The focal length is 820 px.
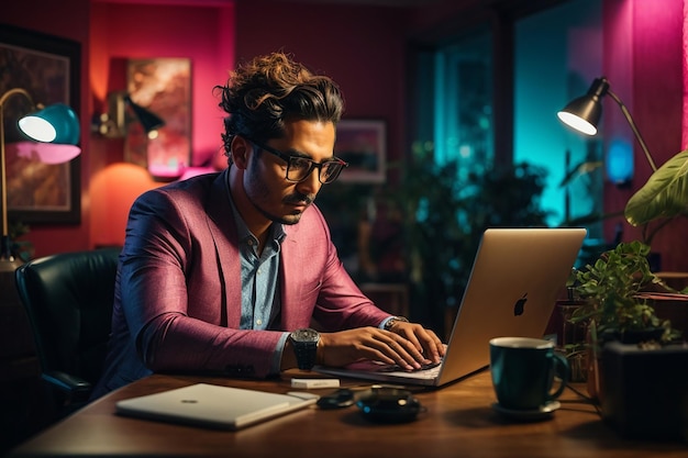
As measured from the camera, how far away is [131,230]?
1929 mm

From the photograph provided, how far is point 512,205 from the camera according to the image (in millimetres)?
4793

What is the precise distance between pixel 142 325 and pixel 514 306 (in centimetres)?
76

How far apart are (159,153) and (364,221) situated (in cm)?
163

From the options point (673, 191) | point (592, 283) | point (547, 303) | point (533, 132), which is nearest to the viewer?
point (592, 283)

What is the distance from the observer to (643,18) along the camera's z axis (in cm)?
328

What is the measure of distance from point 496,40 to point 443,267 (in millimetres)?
1561

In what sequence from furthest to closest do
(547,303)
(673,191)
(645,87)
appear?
(645,87) → (673,191) → (547,303)

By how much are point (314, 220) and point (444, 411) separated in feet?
3.51

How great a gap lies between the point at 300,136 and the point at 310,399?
33.1 inches

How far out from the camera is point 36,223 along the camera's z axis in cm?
502

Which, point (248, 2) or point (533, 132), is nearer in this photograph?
point (533, 132)

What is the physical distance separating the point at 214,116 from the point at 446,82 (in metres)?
1.80

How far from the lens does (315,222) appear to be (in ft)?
7.55

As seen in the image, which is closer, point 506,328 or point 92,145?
point 506,328

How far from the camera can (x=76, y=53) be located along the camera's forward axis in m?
5.27

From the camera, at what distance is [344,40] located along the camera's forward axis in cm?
636

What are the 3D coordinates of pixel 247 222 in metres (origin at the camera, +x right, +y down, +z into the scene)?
(-0.25, -0.02, 2.12)

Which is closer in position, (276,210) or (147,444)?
(147,444)

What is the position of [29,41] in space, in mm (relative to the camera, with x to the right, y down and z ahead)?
(-1862, -1111, 4867)

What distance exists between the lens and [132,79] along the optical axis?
6.16m

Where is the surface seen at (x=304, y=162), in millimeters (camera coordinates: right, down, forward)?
(-94, -161, 1979)

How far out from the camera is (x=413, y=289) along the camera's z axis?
232 inches
